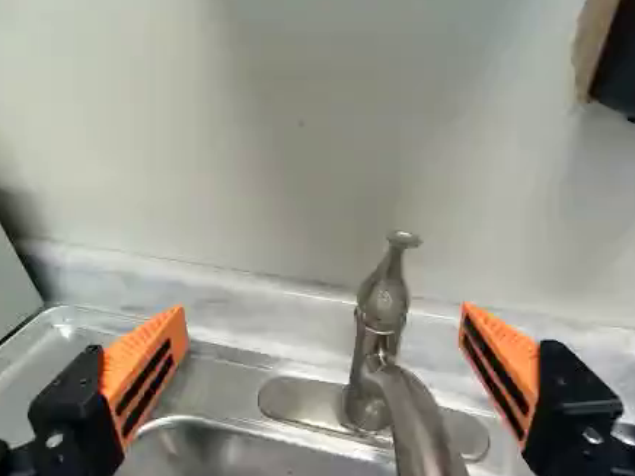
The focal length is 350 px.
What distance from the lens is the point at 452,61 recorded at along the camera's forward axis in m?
0.294

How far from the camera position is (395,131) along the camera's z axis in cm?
33.6

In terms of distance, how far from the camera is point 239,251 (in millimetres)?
461

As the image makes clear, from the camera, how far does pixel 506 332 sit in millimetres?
147

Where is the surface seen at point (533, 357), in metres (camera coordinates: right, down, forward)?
(0.083, 0.046, 0.134)

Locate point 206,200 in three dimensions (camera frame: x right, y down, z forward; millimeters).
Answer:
(-137, -46, 428)

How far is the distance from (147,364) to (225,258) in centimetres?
33.6

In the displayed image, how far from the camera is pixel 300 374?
1.482 ft

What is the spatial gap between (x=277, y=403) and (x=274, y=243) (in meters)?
0.191

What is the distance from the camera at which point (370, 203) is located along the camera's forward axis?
0.382 m

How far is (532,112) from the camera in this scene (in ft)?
0.988

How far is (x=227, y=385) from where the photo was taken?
0.440 metres

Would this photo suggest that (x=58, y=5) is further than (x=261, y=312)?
No

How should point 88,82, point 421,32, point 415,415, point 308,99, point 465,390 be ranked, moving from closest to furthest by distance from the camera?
1. point 415,415
2. point 421,32
3. point 308,99
4. point 88,82
5. point 465,390

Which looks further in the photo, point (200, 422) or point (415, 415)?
point (200, 422)

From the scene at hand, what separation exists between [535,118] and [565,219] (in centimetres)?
11.0

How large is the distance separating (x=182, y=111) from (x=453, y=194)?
299 millimetres

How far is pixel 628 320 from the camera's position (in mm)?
386

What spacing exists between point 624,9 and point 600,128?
92 mm

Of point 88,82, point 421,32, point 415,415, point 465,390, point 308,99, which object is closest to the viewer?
point 415,415

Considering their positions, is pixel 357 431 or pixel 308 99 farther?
pixel 357 431

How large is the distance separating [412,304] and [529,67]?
27.3 centimetres

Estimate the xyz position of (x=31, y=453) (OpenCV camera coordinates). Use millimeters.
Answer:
(-86, 64, 103)
